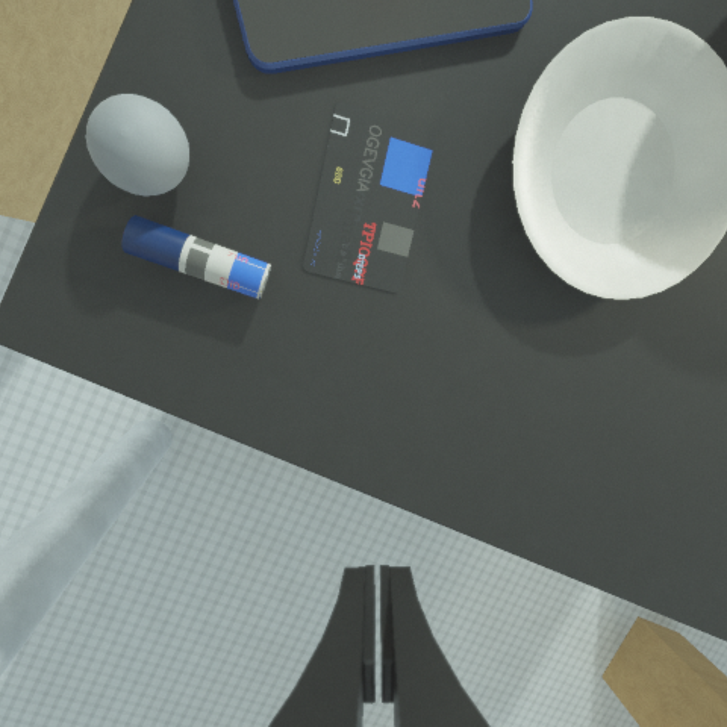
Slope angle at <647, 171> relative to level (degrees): 0
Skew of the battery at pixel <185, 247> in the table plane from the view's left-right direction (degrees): 20
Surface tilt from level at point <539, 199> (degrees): 30
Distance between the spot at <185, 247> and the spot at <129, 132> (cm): 5.0
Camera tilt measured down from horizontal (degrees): 76
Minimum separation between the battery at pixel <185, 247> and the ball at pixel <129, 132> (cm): 1.0
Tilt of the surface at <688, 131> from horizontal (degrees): 30
